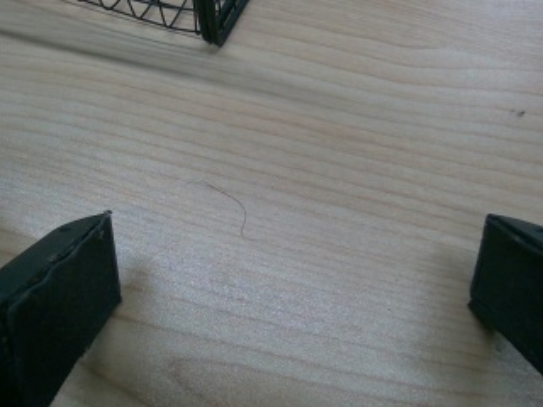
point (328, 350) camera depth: 9cm
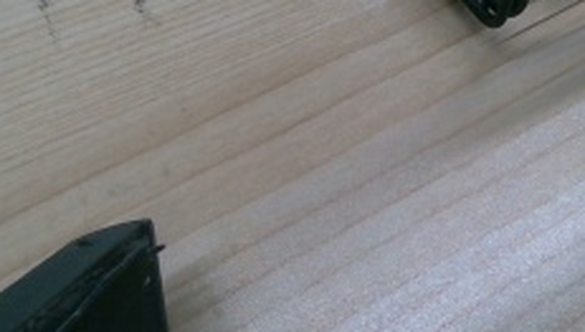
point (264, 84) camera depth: 13cm
